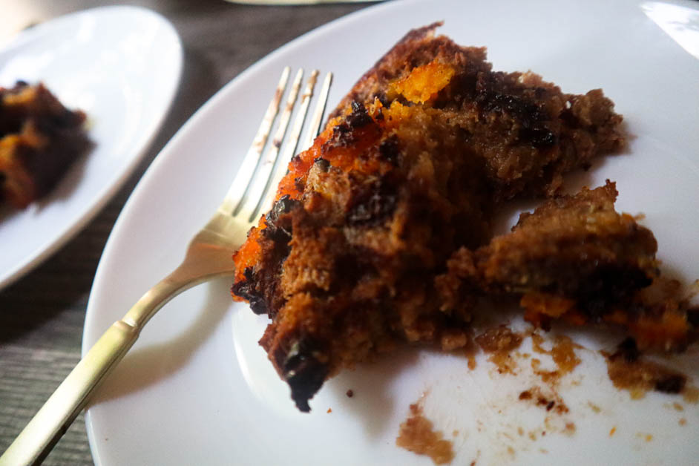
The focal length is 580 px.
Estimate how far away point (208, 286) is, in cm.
15.9
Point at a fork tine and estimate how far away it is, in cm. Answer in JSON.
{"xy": [269, 156], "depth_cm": 18.1}
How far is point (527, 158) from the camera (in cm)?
14.1
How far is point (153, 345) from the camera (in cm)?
14.9
